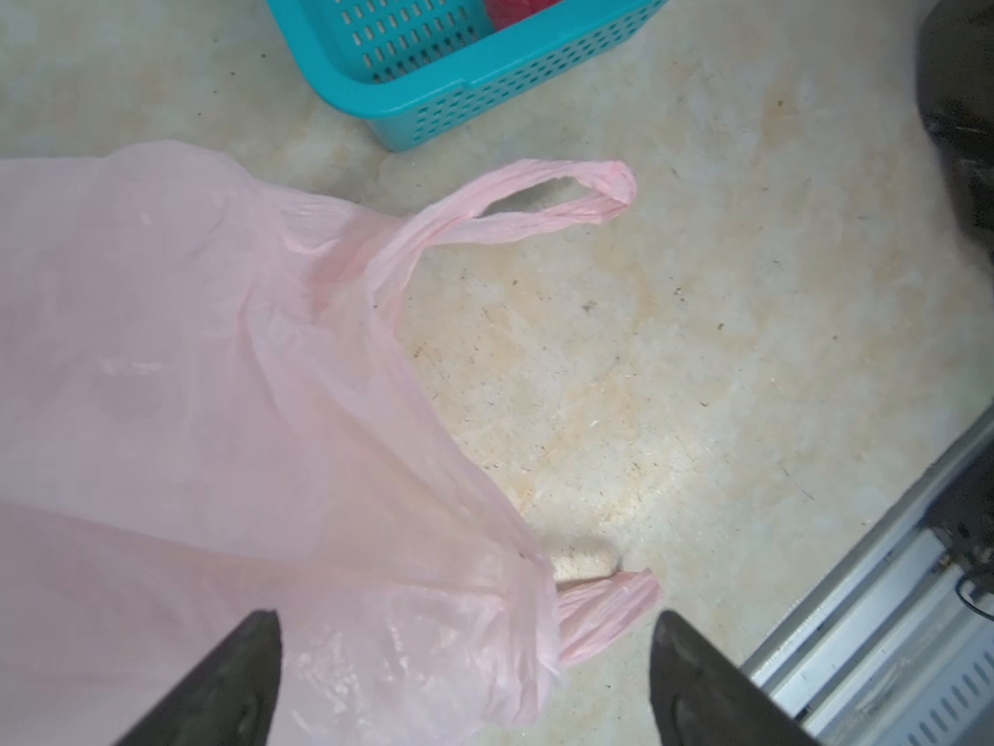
Do I correct left or right to get aligned with the teal basket at pixel column 402, row 55?
[a] left [b] right
[a]
Would the jaws have to travel up or down in the wrist-cam image to be aimed directly at the teal basket at pixel column 402, row 55?
[a] down [b] up
[b]
